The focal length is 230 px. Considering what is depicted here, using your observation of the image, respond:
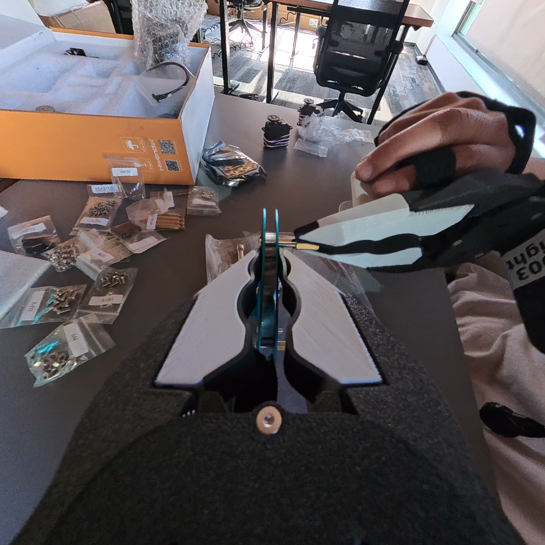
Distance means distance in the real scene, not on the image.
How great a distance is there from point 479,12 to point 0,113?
4800mm

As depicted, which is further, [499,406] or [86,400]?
[499,406]

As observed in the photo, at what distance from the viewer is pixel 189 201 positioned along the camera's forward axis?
30.9cm

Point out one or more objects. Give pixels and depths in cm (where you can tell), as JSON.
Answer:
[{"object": "carpeted floor", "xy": [297, 59], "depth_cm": 317.5}, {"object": "blue disc assembly", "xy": [270, 283], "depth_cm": 13.0}, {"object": "clear plastic screw bags", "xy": [56, 350]}, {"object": "brass standoff", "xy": [305, 246], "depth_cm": 14.9}, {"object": "dark grey tabletop", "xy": [318, 188], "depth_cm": 36.5}]

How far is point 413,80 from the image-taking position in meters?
3.216

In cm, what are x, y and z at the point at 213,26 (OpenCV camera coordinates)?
(-87.3, -365.1, 339.0)

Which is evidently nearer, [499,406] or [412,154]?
[412,154]

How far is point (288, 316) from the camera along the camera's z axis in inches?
9.27

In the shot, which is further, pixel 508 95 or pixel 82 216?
pixel 508 95

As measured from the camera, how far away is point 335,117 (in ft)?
1.601

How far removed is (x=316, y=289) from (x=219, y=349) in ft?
0.156

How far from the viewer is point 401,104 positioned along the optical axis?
265.4cm

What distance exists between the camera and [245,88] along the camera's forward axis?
2458mm

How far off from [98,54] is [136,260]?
0.476m

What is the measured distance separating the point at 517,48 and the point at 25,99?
12.196 ft

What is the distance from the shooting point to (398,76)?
3.253 meters

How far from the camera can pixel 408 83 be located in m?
3.122

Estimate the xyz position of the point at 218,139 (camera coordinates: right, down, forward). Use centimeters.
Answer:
(-9.8, -24.2, 41.7)
